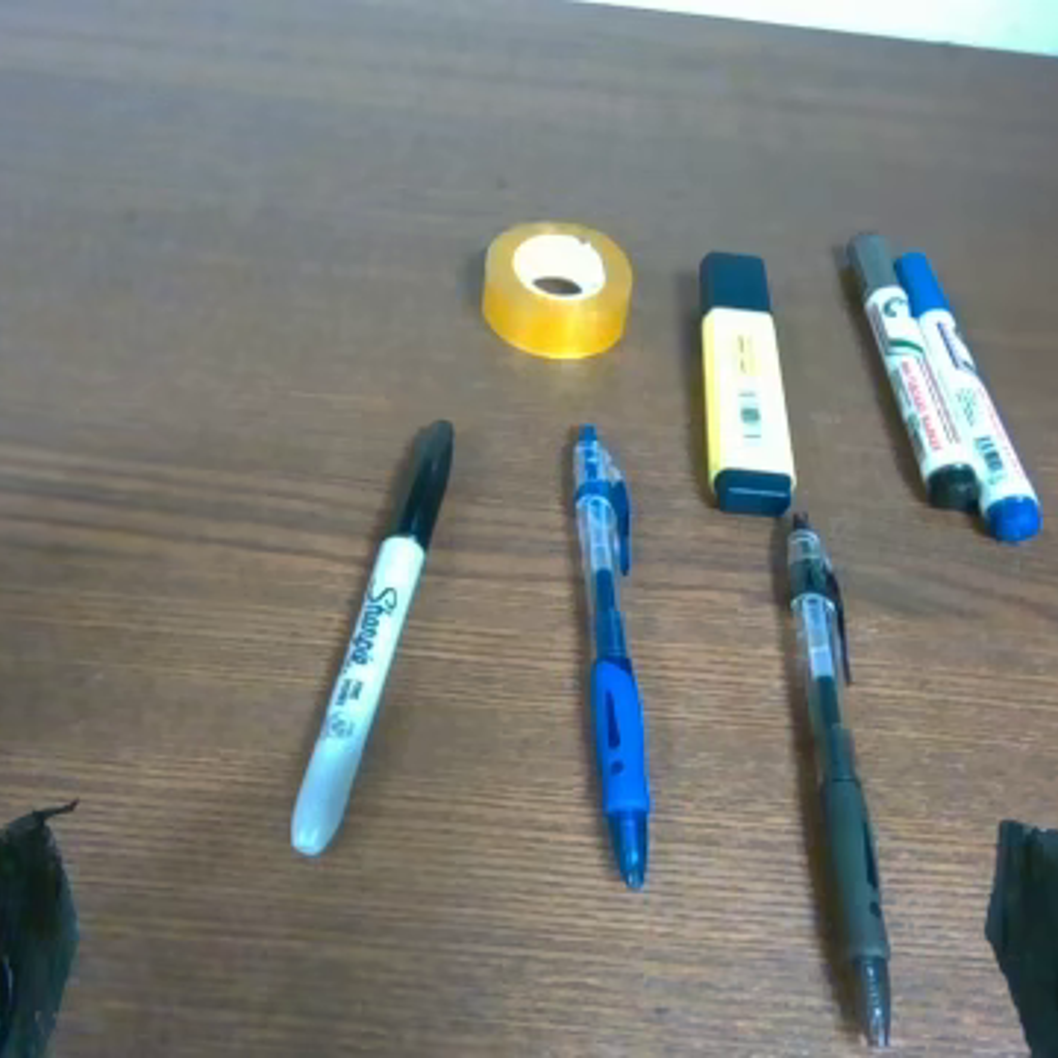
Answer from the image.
If someone pokes the right side of the yellow highlighter located at (747,430) from the camera's perspective, does it slide farther or closer with respect to the tape roll located at (559,277)?
Answer:
Closer.
Printing this photo line by line beginning at the top, would the black cap located at (427,471) start printing earlier than the tape roll located at (559,277)?
Answer:
No.
Which direction, left or right as seen by the camera, moves the yellow highlighter located at (747,430) horizontally farther from the black cap located at (427,471)?
Answer:
Right.
